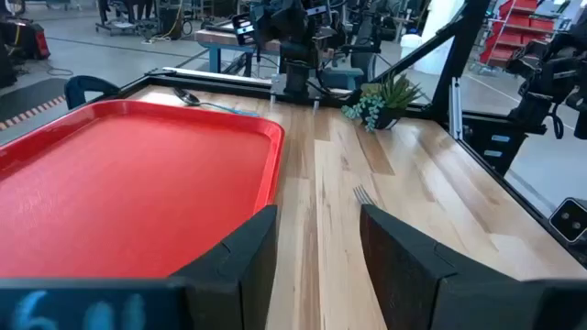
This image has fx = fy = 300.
<question>Assuming x increases rightward, does the tray @ [135, 180] have a larger x-coordinate than the image's centre pixel?
Options: yes | no</question>
<answer>no</answer>
<question>Between the tray @ [135, 180] and the image centre, which has the larger pixel x-coordinate, the object or the centre?
Options: the object | the centre</question>
<answer>the centre</answer>
